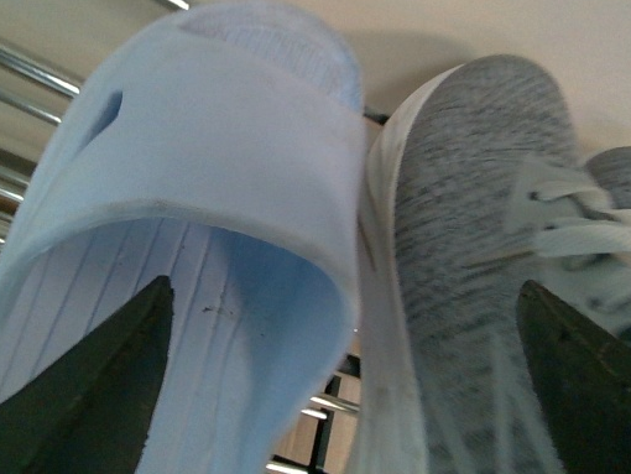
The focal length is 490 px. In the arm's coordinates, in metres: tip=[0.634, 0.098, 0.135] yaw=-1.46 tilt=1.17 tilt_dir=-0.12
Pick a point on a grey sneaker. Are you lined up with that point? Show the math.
Grey sneaker: at (483, 204)
Going straight down, the gripper lands at: (230, 359)
Error right in the image ≈ 0.064 m
Error up in the image ≈ 0.046 m
Image right, in the arm's axes = (cos(yaw), sin(yaw)) = (cos(-1.46), sin(-1.46)) = (0.111, -0.994)
Image up, in the arm's axes = (-sin(yaw), cos(yaw)) = (0.994, 0.111)
Move = error right × image right + error up × image up = 0.064 × (0.111, -0.994) + 0.046 × (0.994, 0.111) = (0.053, -0.059) m
Target = tip + move = (0.634, 0.098) + (0.053, -0.059) = (0.687, 0.039) m
Length of the move = √(0.053² + (-0.059)²) = 0.079 m
Lined up (within 0.02 m)? 0.079 ≥ 0.02, so no
